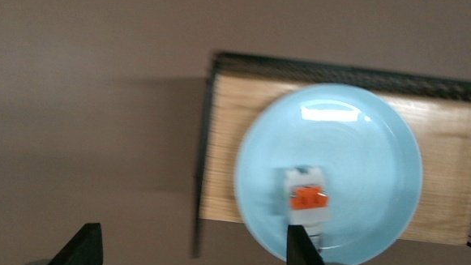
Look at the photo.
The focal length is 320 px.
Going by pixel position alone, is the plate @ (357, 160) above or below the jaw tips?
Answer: Above
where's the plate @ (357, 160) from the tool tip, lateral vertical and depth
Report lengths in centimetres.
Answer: Right: 16.0 centimeters, then up: 0.9 centimeters, then forward: 16.4 centimeters
